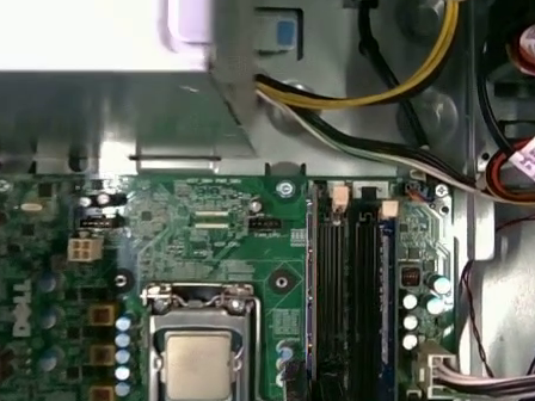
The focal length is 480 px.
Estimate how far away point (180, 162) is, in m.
0.228
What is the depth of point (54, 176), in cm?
22.2
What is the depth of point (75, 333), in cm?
22.1
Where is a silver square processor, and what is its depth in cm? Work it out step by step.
Position in the image: (196, 374)
Edge pixels: (163, 366), (232, 366)
Size in the image = 232 - 163 = 69 px
Physical size ≈ 3.2 cm
Distance from the camera = focal length · physical size / size in the image = 480 · 3.2 / 69 = 22.3 cm
